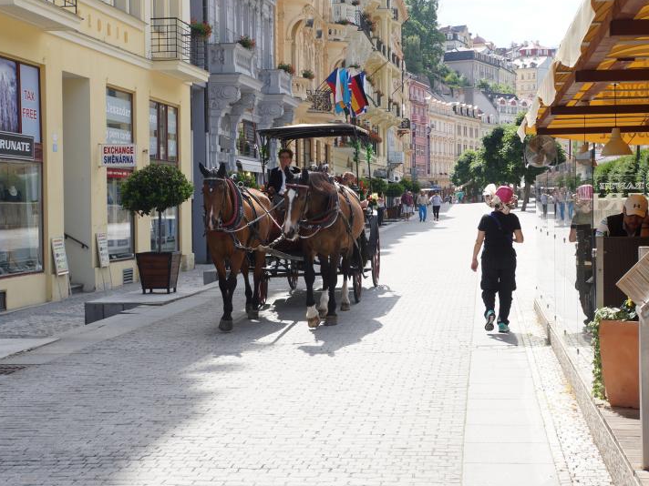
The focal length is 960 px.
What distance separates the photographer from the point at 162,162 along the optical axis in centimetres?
2373

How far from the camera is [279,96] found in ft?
104

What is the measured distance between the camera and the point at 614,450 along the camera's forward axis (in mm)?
5483

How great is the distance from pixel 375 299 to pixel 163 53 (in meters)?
10.1

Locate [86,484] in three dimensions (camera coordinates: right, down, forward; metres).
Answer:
(-1.44, 1.46, 5.82)

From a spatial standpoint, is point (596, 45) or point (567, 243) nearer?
point (596, 45)

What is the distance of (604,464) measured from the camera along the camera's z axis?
5951 mm

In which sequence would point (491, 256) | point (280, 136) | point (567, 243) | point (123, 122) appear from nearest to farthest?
point (567, 243), point (491, 256), point (280, 136), point (123, 122)

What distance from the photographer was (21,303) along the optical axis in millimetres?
16324

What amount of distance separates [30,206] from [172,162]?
25.0 ft

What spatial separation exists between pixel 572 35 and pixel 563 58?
36cm

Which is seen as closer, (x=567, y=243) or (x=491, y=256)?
(x=567, y=243)

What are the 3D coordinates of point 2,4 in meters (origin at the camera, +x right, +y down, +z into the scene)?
(-4.94, -3.67, 14.70)

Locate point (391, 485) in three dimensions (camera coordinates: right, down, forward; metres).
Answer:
(0.40, 1.44, 5.71)

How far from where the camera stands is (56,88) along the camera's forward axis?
17841 mm

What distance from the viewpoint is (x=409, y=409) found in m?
7.83

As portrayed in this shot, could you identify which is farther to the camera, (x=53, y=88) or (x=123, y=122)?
(x=123, y=122)

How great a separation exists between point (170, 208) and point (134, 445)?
58.1 feet

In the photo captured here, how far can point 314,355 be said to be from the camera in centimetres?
1048

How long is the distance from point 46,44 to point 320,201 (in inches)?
293

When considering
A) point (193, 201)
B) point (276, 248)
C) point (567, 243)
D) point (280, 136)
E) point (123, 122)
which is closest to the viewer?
point (567, 243)

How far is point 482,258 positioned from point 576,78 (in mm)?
4932

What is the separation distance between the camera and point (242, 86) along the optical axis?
27.5m
